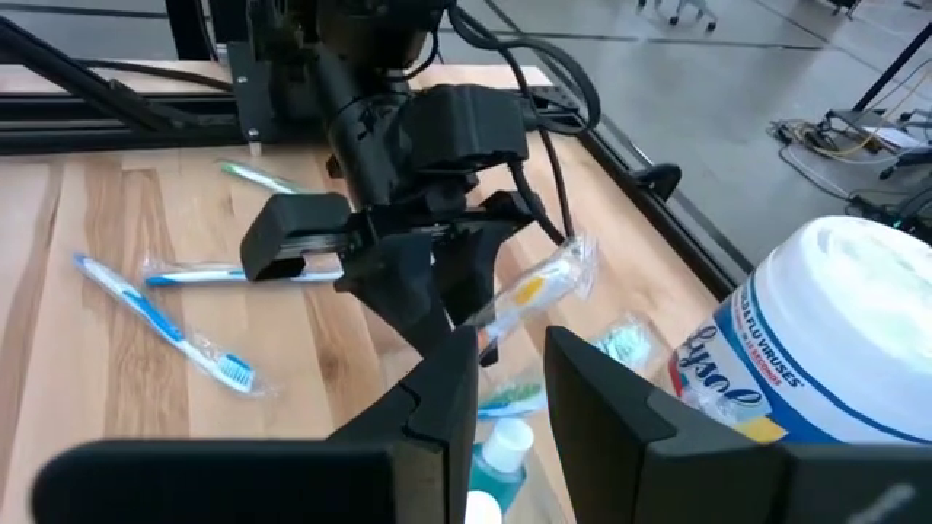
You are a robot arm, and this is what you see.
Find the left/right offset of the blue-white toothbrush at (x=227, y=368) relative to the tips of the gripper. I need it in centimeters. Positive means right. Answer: -17
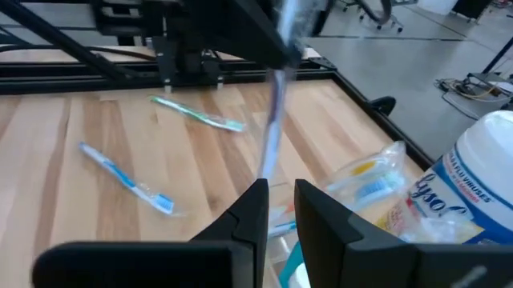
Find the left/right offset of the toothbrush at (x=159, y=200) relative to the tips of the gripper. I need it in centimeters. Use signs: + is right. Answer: -13
